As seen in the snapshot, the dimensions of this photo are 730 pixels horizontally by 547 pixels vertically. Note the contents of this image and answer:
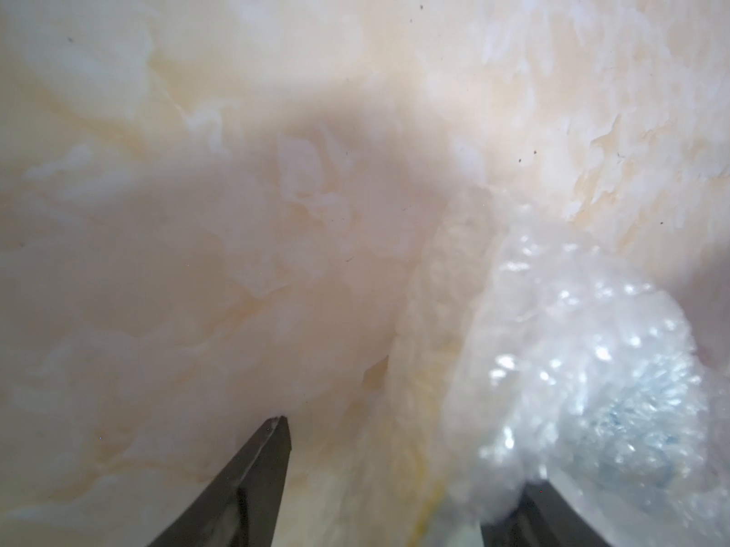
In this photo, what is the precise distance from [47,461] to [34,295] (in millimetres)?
37

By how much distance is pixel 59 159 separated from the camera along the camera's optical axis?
0.221 feet

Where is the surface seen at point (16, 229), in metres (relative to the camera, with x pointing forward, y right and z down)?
(0.066, -0.074, -0.009)

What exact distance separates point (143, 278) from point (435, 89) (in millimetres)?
103

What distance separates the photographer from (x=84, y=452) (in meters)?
0.077

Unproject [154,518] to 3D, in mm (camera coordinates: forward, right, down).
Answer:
(86, -57, 63)

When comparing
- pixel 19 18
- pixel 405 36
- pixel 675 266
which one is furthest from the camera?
pixel 675 266

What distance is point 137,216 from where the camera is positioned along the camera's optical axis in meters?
0.075

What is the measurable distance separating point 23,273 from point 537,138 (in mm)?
169

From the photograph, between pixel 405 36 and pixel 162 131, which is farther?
pixel 405 36

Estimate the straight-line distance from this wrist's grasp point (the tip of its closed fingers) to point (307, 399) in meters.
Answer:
0.024

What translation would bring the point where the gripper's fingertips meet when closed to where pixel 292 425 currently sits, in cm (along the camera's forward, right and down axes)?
(0.3, -2.6, -0.3)

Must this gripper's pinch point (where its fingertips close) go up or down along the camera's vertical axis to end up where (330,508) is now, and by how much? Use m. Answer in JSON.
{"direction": "down", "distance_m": 0.030}

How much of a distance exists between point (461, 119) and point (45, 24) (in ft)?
0.365

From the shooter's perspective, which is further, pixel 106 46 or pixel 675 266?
pixel 675 266

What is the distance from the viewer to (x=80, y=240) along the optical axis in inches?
2.79

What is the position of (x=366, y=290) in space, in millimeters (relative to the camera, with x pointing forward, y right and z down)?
(104, 1, 5)

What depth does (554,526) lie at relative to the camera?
5.7 cm

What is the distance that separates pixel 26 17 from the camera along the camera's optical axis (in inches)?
2.44

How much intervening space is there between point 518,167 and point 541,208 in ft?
0.076

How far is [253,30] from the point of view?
0.257 ft

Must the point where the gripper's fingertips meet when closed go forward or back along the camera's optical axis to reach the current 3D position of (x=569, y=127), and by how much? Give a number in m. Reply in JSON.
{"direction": "forward", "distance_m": 0.039}

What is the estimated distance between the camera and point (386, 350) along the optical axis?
111mm

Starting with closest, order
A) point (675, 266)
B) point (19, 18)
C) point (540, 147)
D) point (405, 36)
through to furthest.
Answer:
point (19, 18) → point (405, 36) → point (540, 147) → point (675, 266)

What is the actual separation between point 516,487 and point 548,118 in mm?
132

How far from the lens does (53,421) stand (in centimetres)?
7.4

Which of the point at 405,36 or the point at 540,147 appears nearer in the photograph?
the point at 405,36
